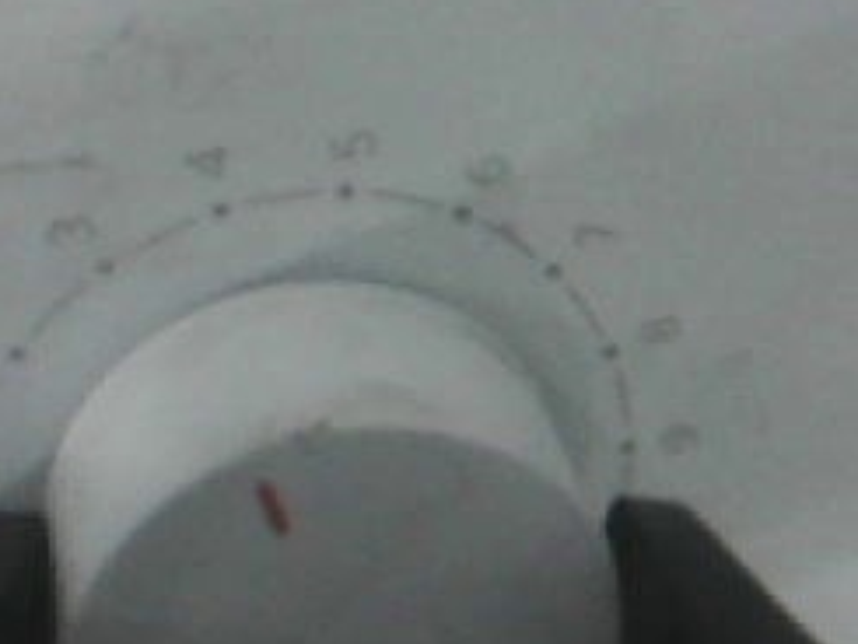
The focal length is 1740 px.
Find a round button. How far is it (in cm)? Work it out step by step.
Position in the image: (330, 558)
Edge pixels: (62, 592), (607, 560)
Apparent span = √((607 - 62)² + (592 - 560)²) = 546 px
True span ≈ 3.4 cm
Distance = focal length × true span / apparent span = 1740 × 3.4 / 546 = 10.8 cm
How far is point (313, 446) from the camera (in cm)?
10.4
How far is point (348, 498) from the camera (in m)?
0.10
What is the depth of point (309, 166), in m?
0.12
